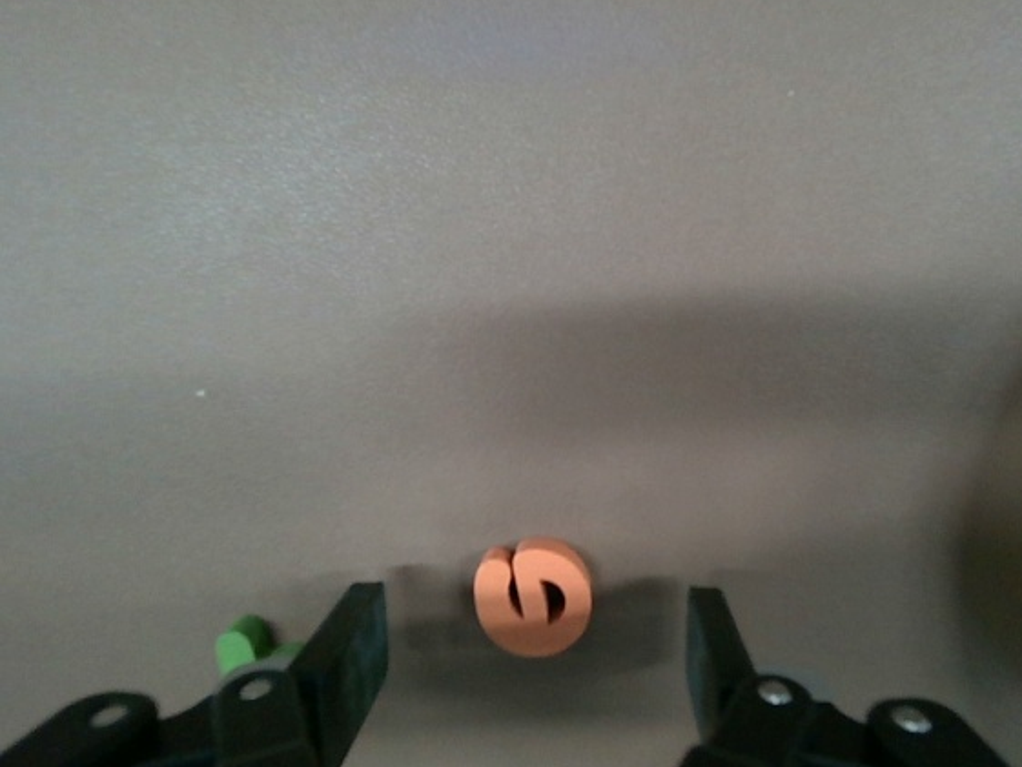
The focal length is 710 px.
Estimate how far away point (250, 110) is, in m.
0.150
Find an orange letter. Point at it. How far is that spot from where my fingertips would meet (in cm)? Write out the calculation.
Where the fingertips would meet: at (541, 618), depth: about 16.4 cm
Orange letter: at (532, 594), depth: about 15.6 cm
Ahead = object depth - fingertip depth = 15.6 - 16.4 = -0.8 cm
Right of the fingertips: about -0.1 cm
Down from the fingertips: about -0.8 cm
Distance = sqrt(ahead^2 + right^2 + down^2) = sqrt((-0.8)^2 + (-0.1)^2 + (-0.8)^2) = 1.1 cm
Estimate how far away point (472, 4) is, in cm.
14.6
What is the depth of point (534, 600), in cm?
15.6
